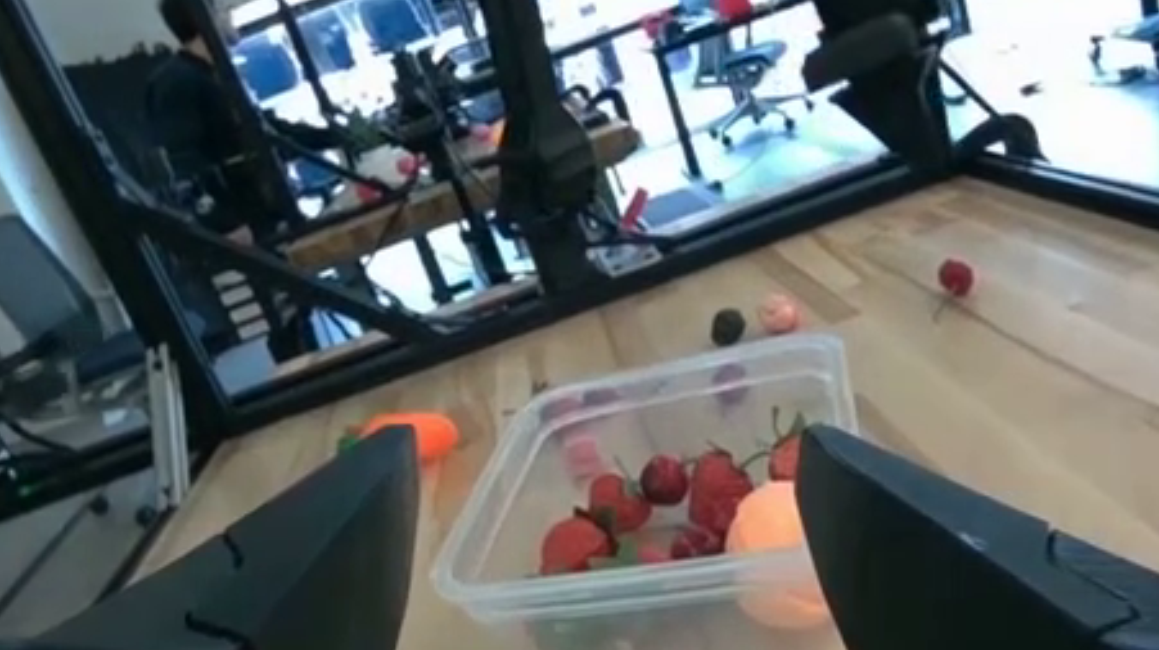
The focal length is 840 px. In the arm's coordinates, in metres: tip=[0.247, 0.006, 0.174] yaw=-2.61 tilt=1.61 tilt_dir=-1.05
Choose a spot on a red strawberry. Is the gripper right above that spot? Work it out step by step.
Red strawberry: pixel (615, 497)
Where the gripper would land: below the picture
Offset right in the picture: about -0.032 m
Offset up in the picture: about 0.260 m
Picture right, in the arm's axes = (cos(yaw), sin(yaw)) = (cos(-2.61), sin(-2.61)) = (-0.862, -0.507)
Picture up, in the arm's axes = (-sin(yaw), cos(yaw)) = (0.507, -0.862)
Move = offset right * picture right + offset up * picture up = -0.032 * (-0.862, -0.507) + 0.260 * (0.507, -0.862) = (0.159, -0.208) m
New position = tip + move = (0.247, 0.006) + (0.159, -0.208) = (0.406, -0.202) m
Length of the move = sqrt(0.159^2 + (-0.208)^2) = 0.262 m
Lined up (within 0.02 m)? 0.262 >= 0.02, so no
